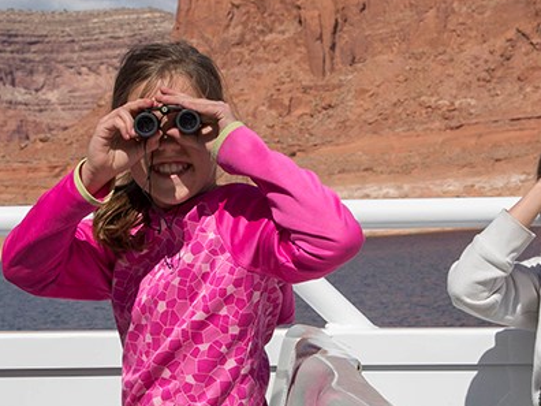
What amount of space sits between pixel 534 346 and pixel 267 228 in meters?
0.62

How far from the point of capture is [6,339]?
8.71ft

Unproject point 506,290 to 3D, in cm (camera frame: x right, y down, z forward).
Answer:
(44, 16, 245)

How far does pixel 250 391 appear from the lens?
218 cm

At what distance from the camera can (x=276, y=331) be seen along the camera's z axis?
9.28 feet

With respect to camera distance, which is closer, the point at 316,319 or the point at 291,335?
the point at 291,335

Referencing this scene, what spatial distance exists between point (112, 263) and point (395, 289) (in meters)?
28.4

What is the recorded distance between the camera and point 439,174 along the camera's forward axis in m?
67.6

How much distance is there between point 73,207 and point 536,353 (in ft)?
2.90

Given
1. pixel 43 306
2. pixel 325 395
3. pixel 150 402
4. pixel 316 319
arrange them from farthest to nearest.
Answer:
pixel 43 306 > pixel 316 319 > pixel 150 402 > pixel 325 395

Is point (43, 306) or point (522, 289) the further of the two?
point (43, 306)

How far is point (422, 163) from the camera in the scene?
70.4 m

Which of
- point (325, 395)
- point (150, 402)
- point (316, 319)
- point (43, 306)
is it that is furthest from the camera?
point (43, 306)

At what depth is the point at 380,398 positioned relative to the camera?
1.53 meters

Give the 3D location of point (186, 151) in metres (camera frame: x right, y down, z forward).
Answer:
(-0.15, -0.09, 2.30)

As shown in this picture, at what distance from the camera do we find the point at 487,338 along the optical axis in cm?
256

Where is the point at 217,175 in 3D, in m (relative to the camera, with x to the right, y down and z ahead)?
(-0.10, -0.05, 2.46)

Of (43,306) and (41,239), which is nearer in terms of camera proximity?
(41,239)

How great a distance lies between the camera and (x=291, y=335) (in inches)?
89.7

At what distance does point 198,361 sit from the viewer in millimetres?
2172

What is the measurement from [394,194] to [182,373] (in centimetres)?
5768

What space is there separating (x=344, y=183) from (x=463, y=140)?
30.9 feet

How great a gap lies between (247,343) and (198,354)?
0.09m
